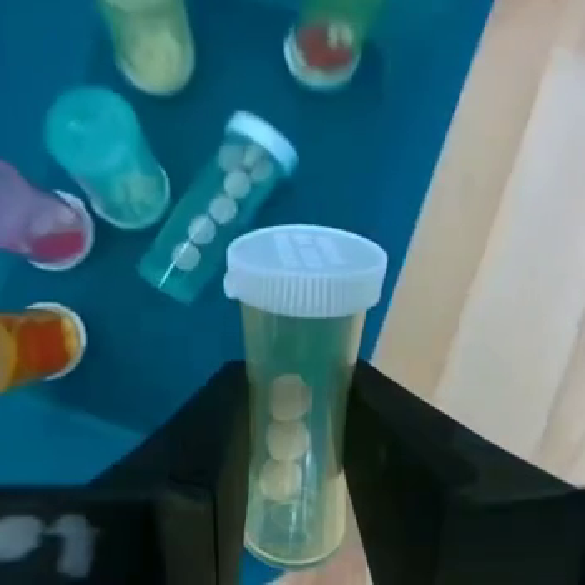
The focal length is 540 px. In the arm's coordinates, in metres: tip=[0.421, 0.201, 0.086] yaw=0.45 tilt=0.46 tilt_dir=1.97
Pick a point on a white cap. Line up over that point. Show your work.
White cap: pixel (306, 265)
Where the gripper would land: (299, 386)
Offset right in the picture ≈ -0.002 m
Offset up in the picture ≈ 0.021 m
Picture right, in the arm's axes = (cos(yaw), sin(yaw)) = (cos(0.45), sin(0.45)) = (0.900, 0.435)
Picture up, in the arm's axes = (-sin(yaw), cos(yaw)) = (-0.435, 0.900)
Move = offset right × picture right + offset up × picture up = -0.002 × (0.900, 0.435) + 0.021 × (-0.435, 0.900) = (-0.011, 0.018) m
New position = tip + move = (0.421, 0.201) + (-0.011, 0.018) = (0.410, 0.219) m
Length of the move = √((-0.011)² + 0.018²) = 0.021 m
Already lined up (within 0.02 m)? 0.021 ≥ 0.02, so no
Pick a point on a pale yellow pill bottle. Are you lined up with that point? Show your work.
Pale yellow pill bottle: pixel (294, 401)
Where the gripper would land: (299, 386)
Offset right in the picture ≈ -0.003 m
Offset up in the picture ≈ -0.001 m
Picture right, in the arm's axes = (cos(yaw), sin(yaw)) = (cos(0.45), sin(0.45)) = (0.900, 0.435)
Picture up, in the arm's axes = (-sin(yaw), cos(yaw)) = (-0.435, 0.900)
Move = offset right × picture right + offset up × picture up = -0.003 × (0.900, 0.435) + (-0.001) × (-0.435, 0.900) = (-0.002, -0.002) m
New position = tip + move = (0.421, 0.201) + (-0.002, -0.002) = (0.419, 0.199) m
Length of the move = √((-0.002)² + (-0.002)²) = 0.003 m
Lined up (within 0.02 m)? 0.003 < 0.02, so yes
